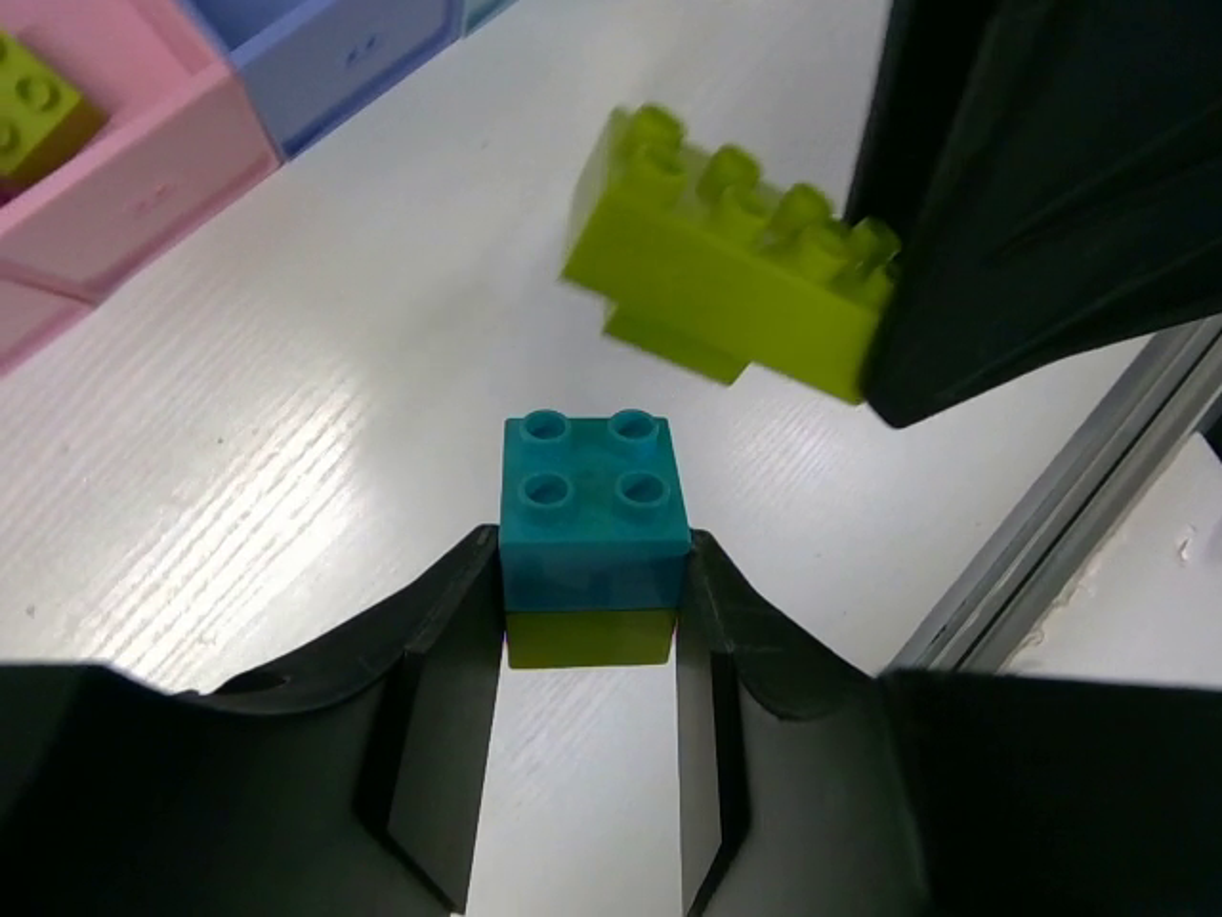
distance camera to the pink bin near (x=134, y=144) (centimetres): 17
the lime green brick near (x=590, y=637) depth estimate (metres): 0.14
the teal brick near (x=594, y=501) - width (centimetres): 3
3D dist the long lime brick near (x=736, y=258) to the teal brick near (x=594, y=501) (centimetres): 5
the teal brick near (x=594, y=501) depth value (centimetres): 13
